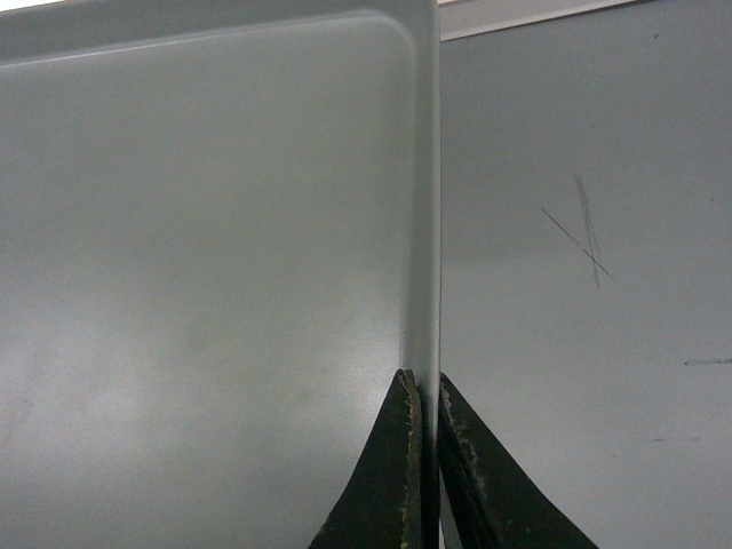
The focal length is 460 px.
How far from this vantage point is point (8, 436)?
120mm

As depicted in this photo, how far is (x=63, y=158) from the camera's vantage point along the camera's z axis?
16.2 centimetres

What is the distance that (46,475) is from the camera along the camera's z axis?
116mm

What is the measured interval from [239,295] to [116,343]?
3.7cm

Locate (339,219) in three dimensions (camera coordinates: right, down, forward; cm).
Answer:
(-1.0, -1.8, 12.7)

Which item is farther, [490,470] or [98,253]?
[98,253]

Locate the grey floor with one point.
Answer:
[572, 287]

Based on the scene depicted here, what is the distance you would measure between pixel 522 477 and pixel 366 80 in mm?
127

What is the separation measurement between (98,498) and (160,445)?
0.072 feet

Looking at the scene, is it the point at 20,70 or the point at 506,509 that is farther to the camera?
the point at 20,70

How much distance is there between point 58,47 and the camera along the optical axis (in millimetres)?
188

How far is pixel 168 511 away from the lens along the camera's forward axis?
0.356 feet

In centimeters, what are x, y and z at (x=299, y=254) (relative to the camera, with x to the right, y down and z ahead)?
(-2.1, -0.8, 12.4)

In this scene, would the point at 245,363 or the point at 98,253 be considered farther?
the point at 98,253

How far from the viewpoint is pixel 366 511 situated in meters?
0.063

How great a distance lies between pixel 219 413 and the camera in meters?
0.110

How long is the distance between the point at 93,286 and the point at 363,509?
0.112 m

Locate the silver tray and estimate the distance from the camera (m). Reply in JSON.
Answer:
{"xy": [207, 253], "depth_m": 0.129}

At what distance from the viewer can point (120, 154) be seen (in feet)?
0.521
